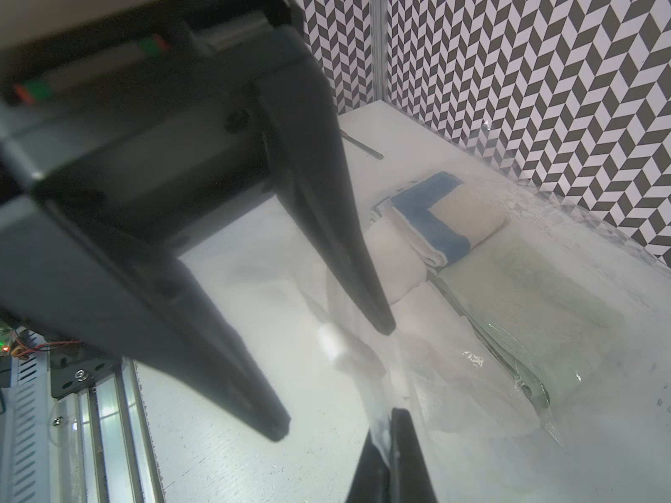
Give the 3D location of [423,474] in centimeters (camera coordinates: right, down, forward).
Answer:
(2.0, 4.7, 6.1)

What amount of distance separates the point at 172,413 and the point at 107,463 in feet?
0.226

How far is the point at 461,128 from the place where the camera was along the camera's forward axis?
0.614 metres

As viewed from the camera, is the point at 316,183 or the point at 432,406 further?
the point at 432,406

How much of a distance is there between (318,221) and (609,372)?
44.4 centimetres

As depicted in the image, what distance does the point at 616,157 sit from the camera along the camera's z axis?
394 mm

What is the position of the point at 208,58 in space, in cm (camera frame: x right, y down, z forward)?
(-2.9, -4.2, 7.0)

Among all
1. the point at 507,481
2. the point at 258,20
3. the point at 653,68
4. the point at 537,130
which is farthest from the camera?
the point at 537,130

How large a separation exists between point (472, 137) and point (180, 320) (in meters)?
0.673

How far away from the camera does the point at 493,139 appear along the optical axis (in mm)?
557

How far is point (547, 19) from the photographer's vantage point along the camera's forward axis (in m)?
0.399

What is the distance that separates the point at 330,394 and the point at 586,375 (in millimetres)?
318

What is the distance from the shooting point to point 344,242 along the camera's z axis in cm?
9.4

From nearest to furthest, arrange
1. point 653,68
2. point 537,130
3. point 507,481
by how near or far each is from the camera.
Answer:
1. point 507,481
2. point 653,68
3. point 537,130

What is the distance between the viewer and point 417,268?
1.409ft

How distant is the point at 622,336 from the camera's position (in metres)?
0.347

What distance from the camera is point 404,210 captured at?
1.679 ft

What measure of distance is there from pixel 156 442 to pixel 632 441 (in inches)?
20.80

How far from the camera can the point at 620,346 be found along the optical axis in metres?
0.339

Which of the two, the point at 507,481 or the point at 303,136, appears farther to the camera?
the point at 507,481

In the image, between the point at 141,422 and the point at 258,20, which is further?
the point at 141,422

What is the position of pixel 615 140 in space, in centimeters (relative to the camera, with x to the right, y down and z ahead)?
(41.9, -15.6, 38.7)

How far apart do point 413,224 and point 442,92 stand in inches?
13.27
